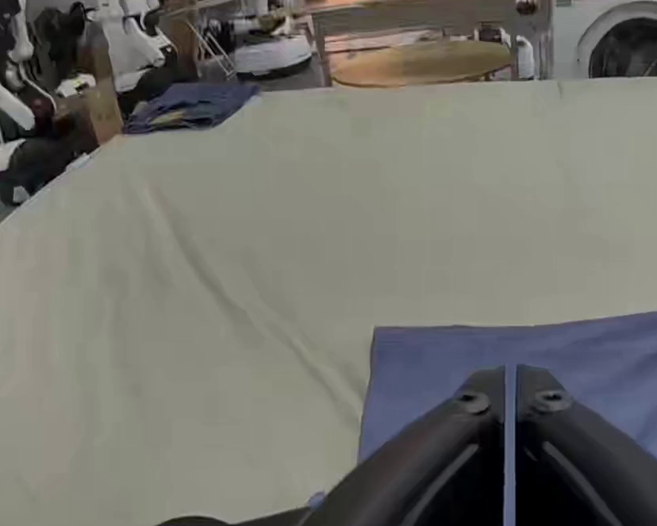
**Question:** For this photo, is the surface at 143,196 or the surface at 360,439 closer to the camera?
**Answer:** the surface at 360,439

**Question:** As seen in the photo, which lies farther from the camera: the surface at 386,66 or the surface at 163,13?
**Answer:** the surface at 163,13

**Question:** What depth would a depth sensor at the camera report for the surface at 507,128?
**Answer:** about 25.2 inches

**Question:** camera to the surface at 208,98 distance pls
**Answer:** about 38.5 inches

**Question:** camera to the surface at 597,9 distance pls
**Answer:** about 38.9 inches

